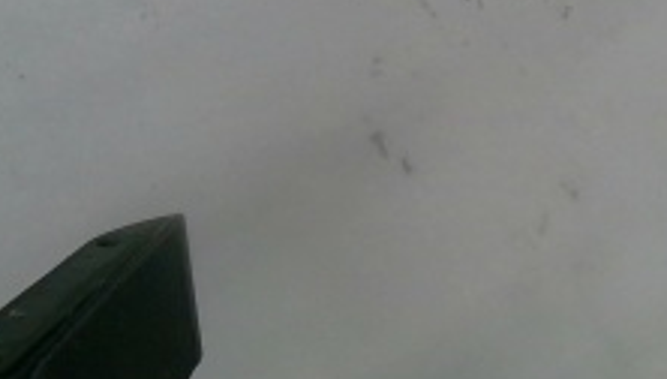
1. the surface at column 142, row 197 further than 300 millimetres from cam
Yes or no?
No.
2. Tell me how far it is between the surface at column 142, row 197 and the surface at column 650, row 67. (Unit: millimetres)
150 millimetres.
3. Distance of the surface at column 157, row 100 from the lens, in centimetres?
17.3 centimetres.
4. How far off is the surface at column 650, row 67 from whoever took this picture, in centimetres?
18.8 centimetres.
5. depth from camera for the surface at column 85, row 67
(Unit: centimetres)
17.0 centimetres.
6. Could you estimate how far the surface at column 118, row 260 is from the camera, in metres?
0.086 metres.
